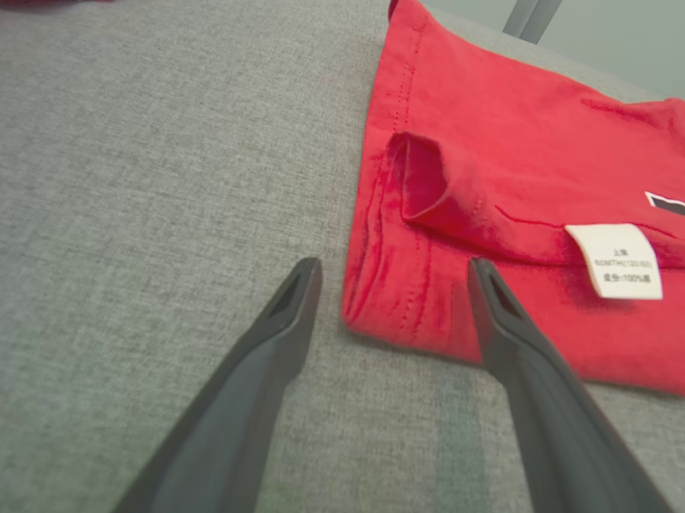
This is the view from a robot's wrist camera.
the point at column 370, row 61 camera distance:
182 mm.
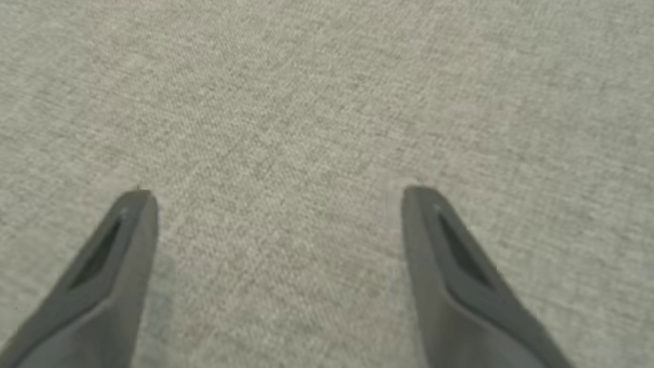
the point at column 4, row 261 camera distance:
110 mm.
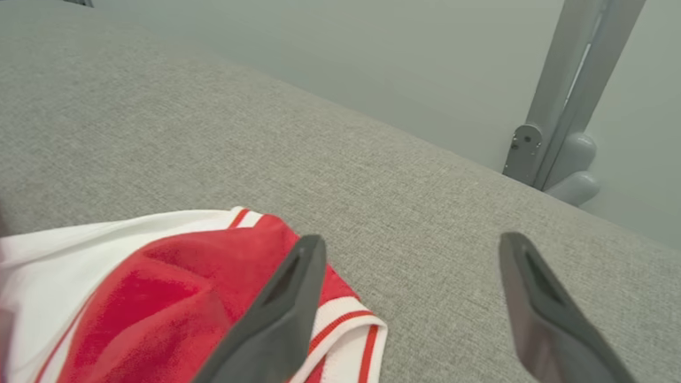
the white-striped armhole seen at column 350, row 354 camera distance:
163 mm.
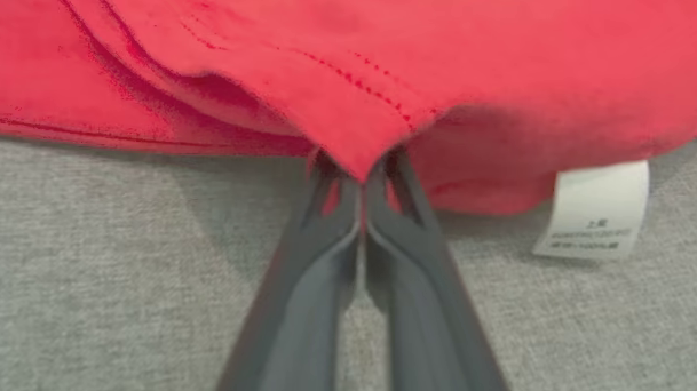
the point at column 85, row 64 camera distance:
141 mm.
